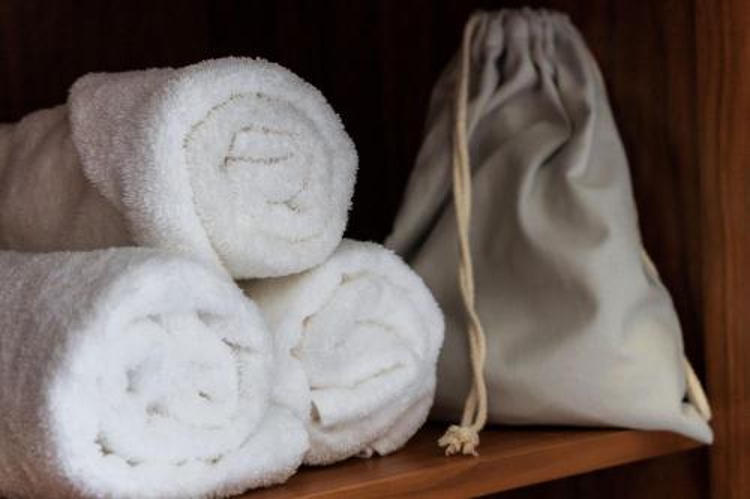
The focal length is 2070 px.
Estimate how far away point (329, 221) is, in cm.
115.9
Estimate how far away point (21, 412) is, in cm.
102.3
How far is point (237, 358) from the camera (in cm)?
109.8
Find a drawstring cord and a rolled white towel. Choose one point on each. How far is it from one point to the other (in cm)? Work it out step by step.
Drawstring cord: at (465, 270), depth: about 133.5 cm
Rolled white towel: at (357, 348), depth: about 119.0 cm
Gap in the image plane: about 8.1 cm
Depth gap = 133.5 - 119.0 = 14.5 cm
Distance = sqrt(gap in the image plane^2 + depth gap^2) = sqrt(8.1^2 + 14.5^2) = 16.6 cm
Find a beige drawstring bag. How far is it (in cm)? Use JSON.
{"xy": [540, 246], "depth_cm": 133.7}
